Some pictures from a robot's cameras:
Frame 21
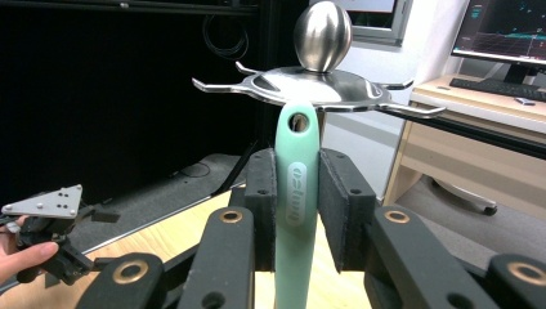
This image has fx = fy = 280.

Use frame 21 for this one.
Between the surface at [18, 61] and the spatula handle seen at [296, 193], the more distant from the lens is the surface at [18, 61].
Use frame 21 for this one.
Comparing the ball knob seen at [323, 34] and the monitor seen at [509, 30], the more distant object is the monitor.
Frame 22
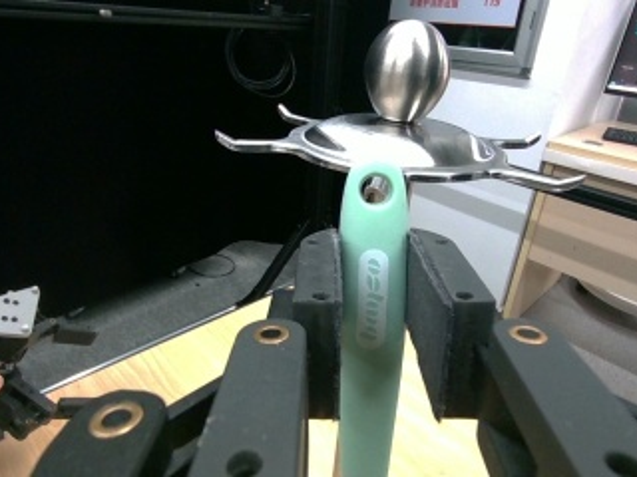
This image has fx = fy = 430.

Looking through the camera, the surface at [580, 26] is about 1171 mm away.
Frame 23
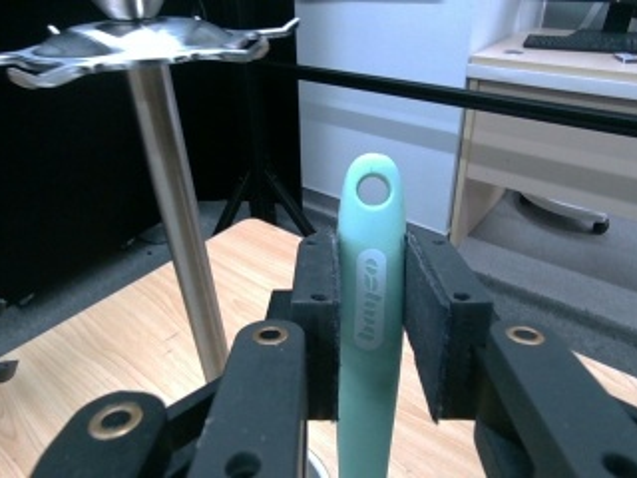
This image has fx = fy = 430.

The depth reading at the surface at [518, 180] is 1433 mm.
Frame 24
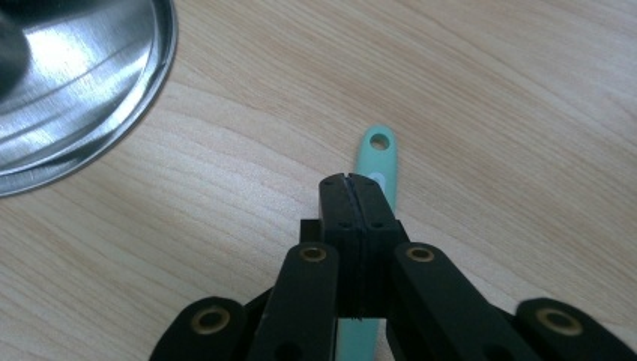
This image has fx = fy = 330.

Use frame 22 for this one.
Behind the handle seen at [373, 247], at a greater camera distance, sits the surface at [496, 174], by 46 mm.
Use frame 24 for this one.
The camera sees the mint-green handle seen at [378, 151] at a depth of 135 mm.
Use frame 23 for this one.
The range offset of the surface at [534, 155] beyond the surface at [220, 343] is 1101 mm.
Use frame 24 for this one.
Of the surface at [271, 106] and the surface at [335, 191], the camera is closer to the surface at [335, 191].
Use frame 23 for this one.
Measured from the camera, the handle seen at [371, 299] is 105 mm away.
